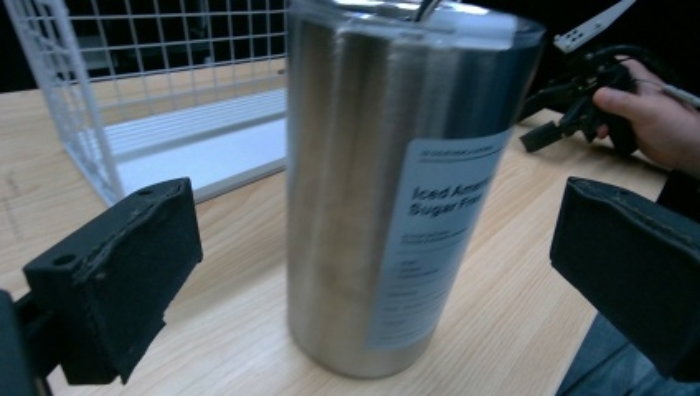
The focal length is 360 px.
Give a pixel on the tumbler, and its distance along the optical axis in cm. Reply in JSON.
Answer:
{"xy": [388, 180], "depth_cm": 13.1}

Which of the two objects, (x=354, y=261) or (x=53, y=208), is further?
(x=53, y=208)

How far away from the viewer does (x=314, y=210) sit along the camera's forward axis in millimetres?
152

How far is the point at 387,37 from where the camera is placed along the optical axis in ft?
0.351

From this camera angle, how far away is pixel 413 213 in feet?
0.456

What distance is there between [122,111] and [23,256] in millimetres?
244

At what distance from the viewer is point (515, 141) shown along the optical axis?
0.477 metres

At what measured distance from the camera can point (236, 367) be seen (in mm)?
197

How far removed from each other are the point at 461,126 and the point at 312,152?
0.183 ft

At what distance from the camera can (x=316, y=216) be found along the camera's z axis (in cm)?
15.3

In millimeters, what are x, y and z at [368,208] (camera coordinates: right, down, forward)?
(7, 4, 140)

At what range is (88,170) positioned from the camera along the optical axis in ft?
1.058

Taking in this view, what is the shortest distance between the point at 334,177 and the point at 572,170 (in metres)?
0.392

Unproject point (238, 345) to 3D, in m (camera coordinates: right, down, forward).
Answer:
(-0.065, 0.086, 0.208)

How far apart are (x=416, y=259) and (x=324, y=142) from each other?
2.50 inches

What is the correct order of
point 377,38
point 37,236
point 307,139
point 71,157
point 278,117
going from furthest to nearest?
1. point 278,117
2. point 71,157
3. point 37,236
4. point 307,139
5. point 377,38

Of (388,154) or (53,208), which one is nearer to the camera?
(388,154)

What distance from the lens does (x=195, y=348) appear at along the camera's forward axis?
0.668 ft
